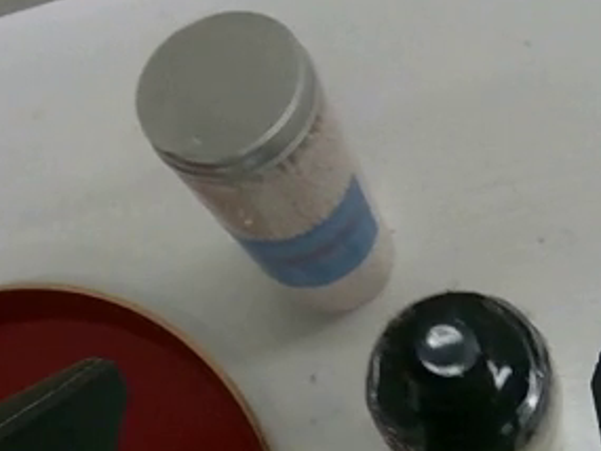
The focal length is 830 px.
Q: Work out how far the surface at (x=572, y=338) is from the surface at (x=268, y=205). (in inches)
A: 6.1
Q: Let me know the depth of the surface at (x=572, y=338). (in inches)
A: 13.8
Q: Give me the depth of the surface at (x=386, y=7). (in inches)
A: 17.9
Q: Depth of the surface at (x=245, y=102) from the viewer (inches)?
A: 10.4
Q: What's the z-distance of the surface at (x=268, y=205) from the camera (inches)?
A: 11.2
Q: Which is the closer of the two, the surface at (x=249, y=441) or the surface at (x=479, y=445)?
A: surface at (x=479, y=445)
